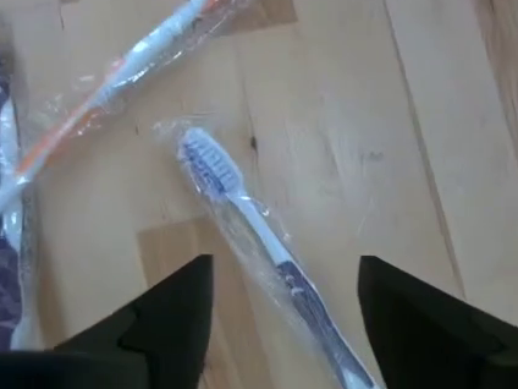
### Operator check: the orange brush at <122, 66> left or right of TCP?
The answer is left.

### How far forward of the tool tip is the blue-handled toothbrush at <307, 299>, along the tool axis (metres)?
Roughly 0.045 metres.

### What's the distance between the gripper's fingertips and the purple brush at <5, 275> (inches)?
The fingertips are 4.2 inches from the purple brush at <5, 275>.

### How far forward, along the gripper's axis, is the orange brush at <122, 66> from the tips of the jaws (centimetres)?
That'd be 7.5 centimetres.

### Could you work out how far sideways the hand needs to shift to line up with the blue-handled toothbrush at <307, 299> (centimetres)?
About 1.3 centimetres right.

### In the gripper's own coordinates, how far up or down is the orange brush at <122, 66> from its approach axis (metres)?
In the gripper frame, the vertical correction needed to align with the orange brush at <122, 66> is 0.051 metres up.

